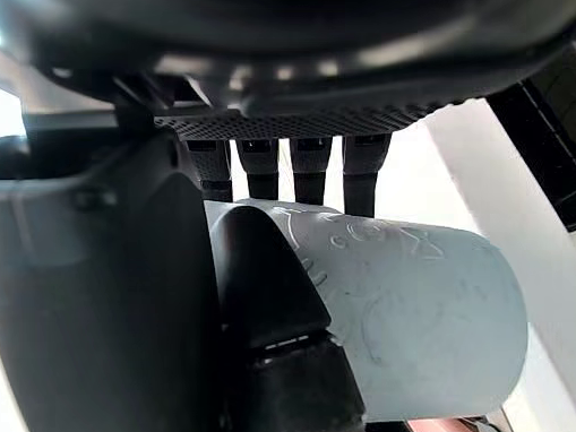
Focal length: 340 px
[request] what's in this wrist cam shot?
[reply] A black robotic hand with several fingers is around a pale, translucent cylindrical object with raised markings, against a bright white background.
[request] Which is the far one, the surface at <436, 16> or the cup at <420, 321>?
[reply] The cup at <420, 321>.
[request] distance camera the surface at <97, 20>
In centimetres, please.
[reply] 4.2 centimetres.
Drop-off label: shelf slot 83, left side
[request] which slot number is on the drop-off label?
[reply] slot 83
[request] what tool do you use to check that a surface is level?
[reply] a spirit level
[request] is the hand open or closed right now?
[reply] It looks partly closed, with the fingers and thumb curled around something.
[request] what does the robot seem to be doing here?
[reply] It seems to be grasping or holding a pale cylindrical item.
